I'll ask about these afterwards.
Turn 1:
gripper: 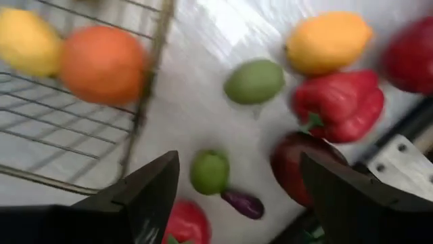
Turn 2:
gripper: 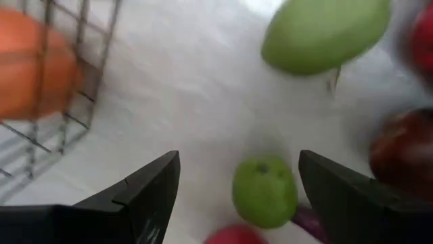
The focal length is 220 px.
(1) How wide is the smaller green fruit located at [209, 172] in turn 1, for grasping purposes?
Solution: ~4.0 cm
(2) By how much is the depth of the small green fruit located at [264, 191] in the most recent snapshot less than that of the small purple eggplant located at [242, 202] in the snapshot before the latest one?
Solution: 11.7 cm
